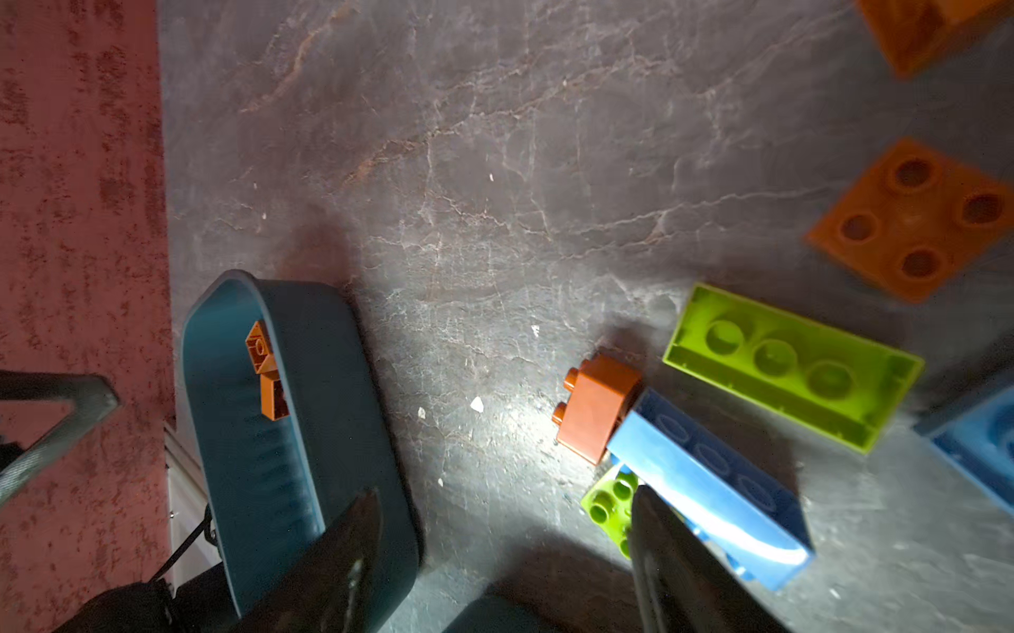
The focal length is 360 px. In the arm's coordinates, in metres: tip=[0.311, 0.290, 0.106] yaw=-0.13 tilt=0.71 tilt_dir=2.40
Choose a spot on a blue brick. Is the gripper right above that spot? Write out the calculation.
Blue brick: at (737, 508)
Spot straight below the gripper: (581, 429)
Error right in the picture ≈ 0.053 m
Error up in the picture ≈ -0.014 m
Picture right, in the arm's axes = (cos(yaw), sin(yaw)) = (cos(-0.13), sin(-0.13)) = (0.992, -0.130)
Picture up, in the arm's axes = (-sin(yaw), cos(yaw)) = (0.130, 0.992)
Move = error right × picture right + error up × picture up = 0.053 × (0.992, -0.130) + (-0.014) × (0.130, 0.992) = (0.051, -0.021) m
Goal = tip + move = (0.311, 0.290) + (0.051, -0.021) = (0.362, 0.269) m
Length of the move = √(0.051² + (-0.021)²) = 0.055 m
Lined up (within 0.02 m)? 0.055 ≥ 0.02, so no
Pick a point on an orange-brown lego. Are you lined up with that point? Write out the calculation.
Orange-brown lego: at (910, 222)
Spot straight below the gripper: (581, 429)
Error right in the picture ≈ 0.089 m
Error up in the picture ≈ 0.071 m
Picture right, in the arm's axes = (cos(yaw), sin(yaw)) = (cos(-0.13), sin(-0.13)) = (0.992, -0.130)
Picture up, in the arm's axes = (-sin(yaw), cos(yaw)) = (0.130, 0.992)
Move = error right × picture right + error up × picture up = 0.089 × (0.992, -0.130) + 0.071 × (0.130, 0.992) = (0.098, 0.059) m
Goal = tip + move = (0.311, 0.290) + (0.098, 0.059) = (0.409, 0.349) m
Length of the move = √(0.098² + 0.059²) = 0.114 m
Lined up (within 0.02 m)? 0.114 ≥ 0.02, so no
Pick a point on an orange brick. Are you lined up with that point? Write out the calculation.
Orange brick: at (920, 29)
Spot straight below the gripper: (581, 429)
Error right in the picture ≈ 0.090 m
Error up in the picture ≈ 0.123 m
Picture right, in the arm's axes = (cos(yaw), sin(yaw)) = (cos(-0.13), sin(-0.13)) = (0.992, -0.130)
Picture up, in the arm's axes = (-sin(yaw), cos(yaw)) = (0.130, 0.992)
Move = error right × picture right + error up × picture up = 0.090 × (0.992, -0.130) + 0.123 × (0.130, 0.992) = (0.105, 0.110) m
Goal = tip + move = (0.311, 0.290) + (0.105, 0.110) = (0.416, 0.400) m
Length of the move = √(0.105² + 0.110²) = 0.152 m
Lined up (within 0.02 m)? 0.152 ≥ 0.02, so no
